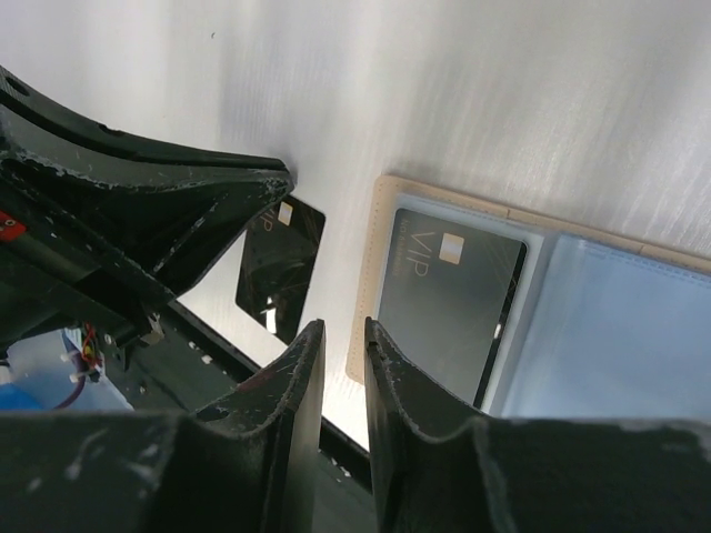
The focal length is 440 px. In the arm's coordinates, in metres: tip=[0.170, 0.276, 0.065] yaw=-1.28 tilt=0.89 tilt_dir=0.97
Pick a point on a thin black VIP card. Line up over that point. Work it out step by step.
Thin black VIP card: at (282, 241)
Going straight down, the gripper lands at: (413, 298)
Error right in the picture ~ -0.085 m
Error up in the picture ~ 0.015 m
Picture right, in the arm's axes = (cos(yaw), sin(yaw)) = (cos(-1.28), sin(-1.28)) = (0.287, -0.958)
Picture up, in the arm's axes = (-sin(yaw), cos(yaw)) = (0.958, 0.287)
Move = error right * picture right + error up * picture up = -0.085 * (0.287, -0.958) + 0.015 * (0.958, 0.287) = (-0.010, 0.086) m
New position = tip + move = (0.170, 0.276) + (-0.010, 0.086) = (0.160, 0.362) m
Length of the move = sqrt((-0.010)**2 + 0.086**2) = 0.087 m
Already lined up (within 0.02 m)? 0.087 >= 0.02, so no
